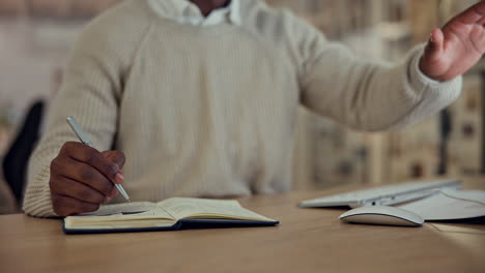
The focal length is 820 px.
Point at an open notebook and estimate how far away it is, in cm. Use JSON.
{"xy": [165, 216], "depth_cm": 98.8}
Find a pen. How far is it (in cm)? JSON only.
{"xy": [89, 144], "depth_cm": 106.9}
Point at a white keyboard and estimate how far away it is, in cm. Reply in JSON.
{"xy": [382, 193], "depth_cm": 119.8}
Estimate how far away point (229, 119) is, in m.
1.523
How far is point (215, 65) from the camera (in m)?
1.516
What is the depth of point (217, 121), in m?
1.488
